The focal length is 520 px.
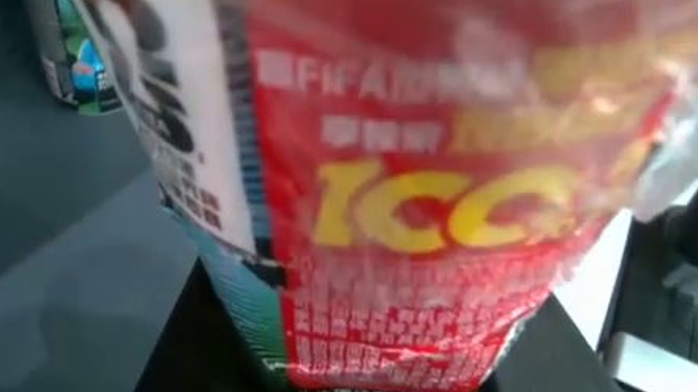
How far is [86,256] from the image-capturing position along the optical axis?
306 millimetres

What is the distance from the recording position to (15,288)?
0.916 feet

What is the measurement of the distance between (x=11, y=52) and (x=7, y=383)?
250 mm

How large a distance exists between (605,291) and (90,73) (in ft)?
1.565

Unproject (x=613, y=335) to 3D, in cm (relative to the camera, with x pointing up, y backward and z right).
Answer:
(-11.9, -46.2, 22.4)

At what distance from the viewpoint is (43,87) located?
386 millimetres

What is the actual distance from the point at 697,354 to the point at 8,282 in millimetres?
520

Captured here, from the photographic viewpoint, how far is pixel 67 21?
32.9cm

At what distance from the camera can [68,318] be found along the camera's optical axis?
27.9cm

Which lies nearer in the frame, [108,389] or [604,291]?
[108,389]

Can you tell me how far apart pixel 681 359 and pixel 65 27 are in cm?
54.0

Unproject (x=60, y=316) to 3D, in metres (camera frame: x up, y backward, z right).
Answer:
(-0.067, -0.278, -0.161)

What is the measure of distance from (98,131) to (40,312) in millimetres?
152

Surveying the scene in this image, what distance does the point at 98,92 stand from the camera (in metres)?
0.370

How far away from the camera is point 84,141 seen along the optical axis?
366 millimetres

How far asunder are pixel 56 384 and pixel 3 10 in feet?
0.861

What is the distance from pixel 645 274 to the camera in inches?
19.85

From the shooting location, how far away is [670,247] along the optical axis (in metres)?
0.519

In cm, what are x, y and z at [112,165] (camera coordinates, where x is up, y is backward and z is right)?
(2.2, -36.0, -17.0)
